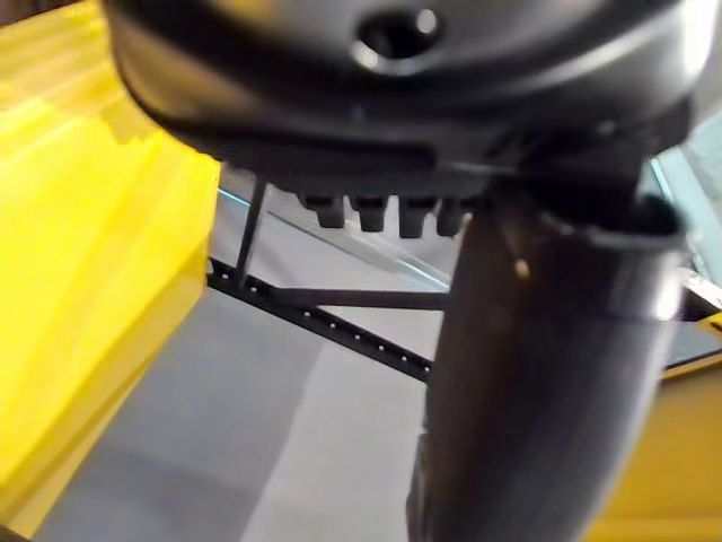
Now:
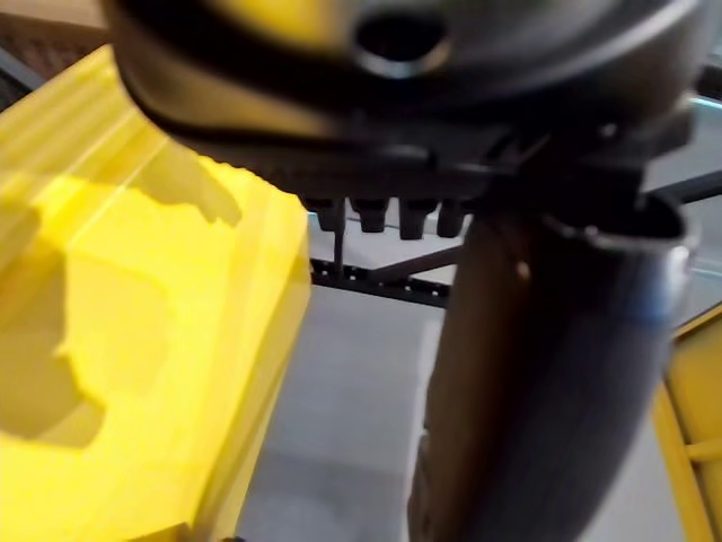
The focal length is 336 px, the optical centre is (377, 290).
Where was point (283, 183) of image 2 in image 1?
on the gripper
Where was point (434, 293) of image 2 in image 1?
[332, 325]
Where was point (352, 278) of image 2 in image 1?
[253, 290]
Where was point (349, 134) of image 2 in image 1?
on the gripper
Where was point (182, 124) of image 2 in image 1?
on the gripper
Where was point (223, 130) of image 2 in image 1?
on the gripper
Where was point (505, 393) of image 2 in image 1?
on the gripper
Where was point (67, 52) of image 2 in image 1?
out of view
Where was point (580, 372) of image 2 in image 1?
on the gripper
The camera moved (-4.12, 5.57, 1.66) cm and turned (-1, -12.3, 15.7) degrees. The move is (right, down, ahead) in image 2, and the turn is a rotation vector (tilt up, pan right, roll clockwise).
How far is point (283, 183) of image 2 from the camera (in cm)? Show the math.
Match in image 1: it moves with the camera, so can't triangulate
Depth by eye ≈ 6.4 cm
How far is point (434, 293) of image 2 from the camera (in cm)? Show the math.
Match in image 1: (332, 325)
Lens distortion: small
Without the rotation = (332, 325) rotated by (1, 12.3, -15.7) degrees = (414, 320)
Shift in y = 320 − 293 = 27 px
Pixels from centre = 320 − 290 = 30 px
Depth = (focal length × move down − pixels from centre × move ahead) ÷ shift = (336 × 5.57 − 30 × 1.66) ÷ 27 = (1871.52 − 49.8) ÷ 27 = 1821.72 ÷ 27 = 67.5 cm
